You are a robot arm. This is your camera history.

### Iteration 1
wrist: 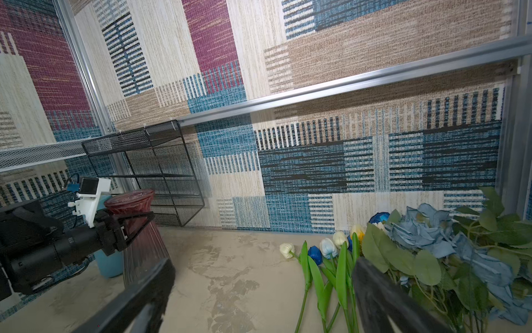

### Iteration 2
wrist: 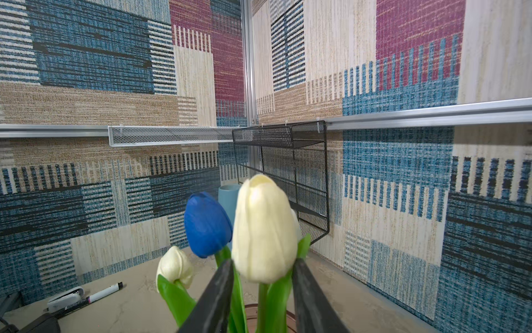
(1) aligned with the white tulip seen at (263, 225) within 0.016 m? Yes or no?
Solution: no
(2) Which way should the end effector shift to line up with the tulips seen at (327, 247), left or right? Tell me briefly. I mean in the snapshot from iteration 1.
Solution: Right, I think.
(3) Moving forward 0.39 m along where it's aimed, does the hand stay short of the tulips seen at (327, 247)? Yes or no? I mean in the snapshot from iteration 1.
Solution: no
